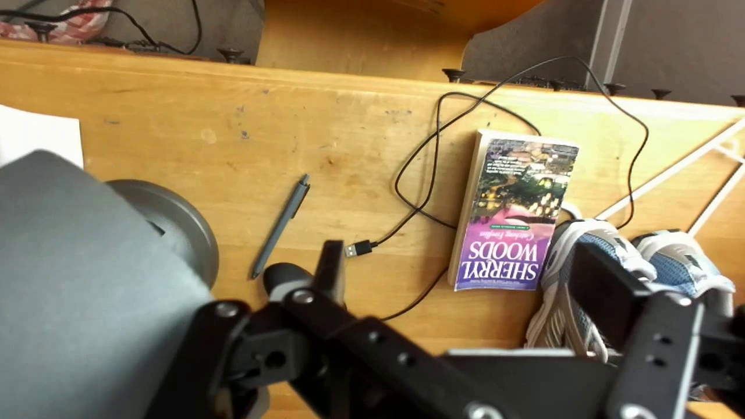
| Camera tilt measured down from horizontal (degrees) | 70 |
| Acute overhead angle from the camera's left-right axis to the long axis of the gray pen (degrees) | 59 |
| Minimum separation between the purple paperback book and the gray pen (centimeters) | 16 |
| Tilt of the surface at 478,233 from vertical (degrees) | 79 |
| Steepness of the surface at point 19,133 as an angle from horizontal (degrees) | 4 |
